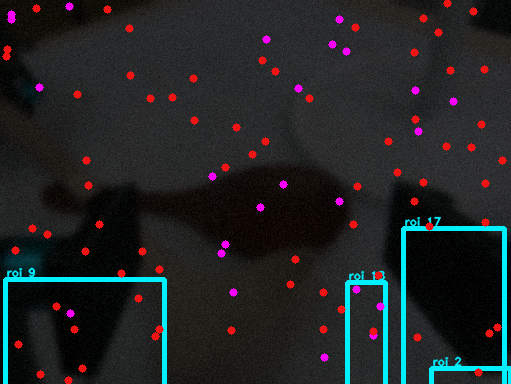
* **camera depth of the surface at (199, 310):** 19.4 cm
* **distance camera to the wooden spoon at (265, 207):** 24.5 cm
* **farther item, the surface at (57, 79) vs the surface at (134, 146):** the surface at (57, 79)
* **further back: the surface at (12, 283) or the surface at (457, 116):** the surface at (457, 116)
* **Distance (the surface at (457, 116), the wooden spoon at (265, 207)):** 16.4 cm
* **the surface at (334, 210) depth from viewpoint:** 23.3 cm
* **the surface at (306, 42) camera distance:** 43.3 cm
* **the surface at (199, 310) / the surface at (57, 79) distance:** 35.5 cm
